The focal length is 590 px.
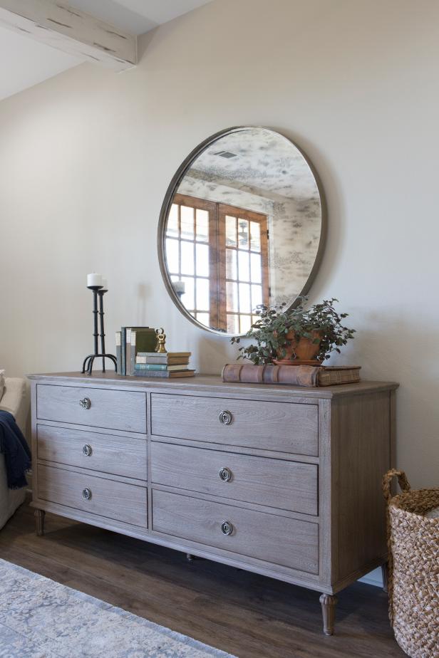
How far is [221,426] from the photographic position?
2.11 metres

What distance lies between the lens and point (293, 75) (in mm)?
2516

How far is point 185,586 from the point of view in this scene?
224cm

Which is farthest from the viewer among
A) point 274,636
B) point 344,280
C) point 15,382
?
point 15,382

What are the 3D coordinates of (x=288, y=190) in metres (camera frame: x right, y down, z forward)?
(0.29, -0.59, 2.51)

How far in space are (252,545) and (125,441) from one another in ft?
2.36

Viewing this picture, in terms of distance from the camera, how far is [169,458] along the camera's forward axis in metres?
2.28

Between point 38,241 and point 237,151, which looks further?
point 38,241

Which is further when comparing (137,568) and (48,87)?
(48,87)

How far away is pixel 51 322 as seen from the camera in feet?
11.8

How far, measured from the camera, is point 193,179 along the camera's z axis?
113 inches

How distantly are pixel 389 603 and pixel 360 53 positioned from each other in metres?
2.00

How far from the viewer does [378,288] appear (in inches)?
89.2

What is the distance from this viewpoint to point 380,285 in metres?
2.26

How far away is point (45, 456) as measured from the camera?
9.23ft

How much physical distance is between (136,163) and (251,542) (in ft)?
6.69

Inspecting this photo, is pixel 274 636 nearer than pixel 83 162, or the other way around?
pixel 274 636

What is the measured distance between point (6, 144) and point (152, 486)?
268 centimetres

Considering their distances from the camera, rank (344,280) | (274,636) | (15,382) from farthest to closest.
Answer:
(15,382) → (344,280) → (274,636)

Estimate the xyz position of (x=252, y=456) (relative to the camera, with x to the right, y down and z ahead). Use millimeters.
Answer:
(113, 434, 2023)

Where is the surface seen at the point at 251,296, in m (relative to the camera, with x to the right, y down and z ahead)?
(0.14, -0.14, 2.63)

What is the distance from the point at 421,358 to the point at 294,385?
1.64ft

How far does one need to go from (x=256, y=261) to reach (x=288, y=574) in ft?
4.26
